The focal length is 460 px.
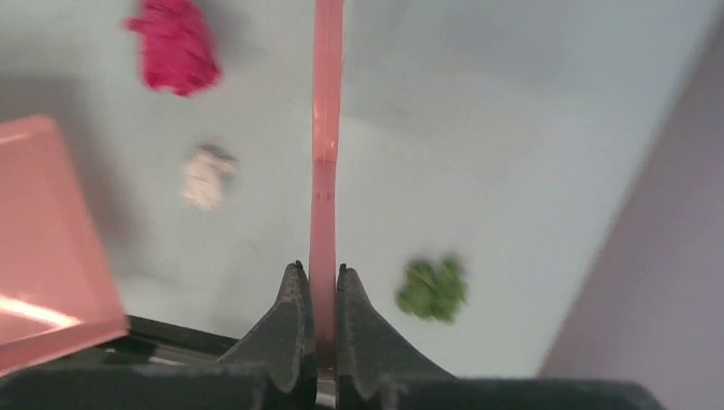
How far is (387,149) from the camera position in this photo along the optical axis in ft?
1.128

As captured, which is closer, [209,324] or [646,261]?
[209,324]

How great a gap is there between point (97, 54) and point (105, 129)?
4.8cm

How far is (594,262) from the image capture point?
16.02 inches

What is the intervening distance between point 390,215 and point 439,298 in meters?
0.078

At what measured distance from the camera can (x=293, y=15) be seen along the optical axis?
30.6cm

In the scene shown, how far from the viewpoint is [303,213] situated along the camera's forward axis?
0.343 meters

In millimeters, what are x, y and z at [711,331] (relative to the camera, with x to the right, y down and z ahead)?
(256, 93, 350)

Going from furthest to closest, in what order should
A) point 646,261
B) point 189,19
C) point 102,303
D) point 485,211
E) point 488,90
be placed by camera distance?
point 646,261 > point 485,211 > point 488,90 > point 102,303 > point 189,19

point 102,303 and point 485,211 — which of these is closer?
point 102,303

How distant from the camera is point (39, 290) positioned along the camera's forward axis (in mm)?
282

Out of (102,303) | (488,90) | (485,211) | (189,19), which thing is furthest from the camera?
(485,211)

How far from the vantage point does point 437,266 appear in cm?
37.7

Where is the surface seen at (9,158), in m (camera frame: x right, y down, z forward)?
(-0.208, -0.028, 0.259)

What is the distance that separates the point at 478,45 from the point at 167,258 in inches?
10.72

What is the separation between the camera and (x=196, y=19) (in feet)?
0.919

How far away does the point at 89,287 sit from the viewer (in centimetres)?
29.6

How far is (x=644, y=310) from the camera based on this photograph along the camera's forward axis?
0.402 m

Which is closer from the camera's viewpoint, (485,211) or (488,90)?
(488,90)

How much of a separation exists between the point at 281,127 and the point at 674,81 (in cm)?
30.6

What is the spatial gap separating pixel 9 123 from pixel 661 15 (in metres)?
0.449

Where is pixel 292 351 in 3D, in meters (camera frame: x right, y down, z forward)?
(-0.012, 0.026, 0.079)

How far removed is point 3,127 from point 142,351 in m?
0.188
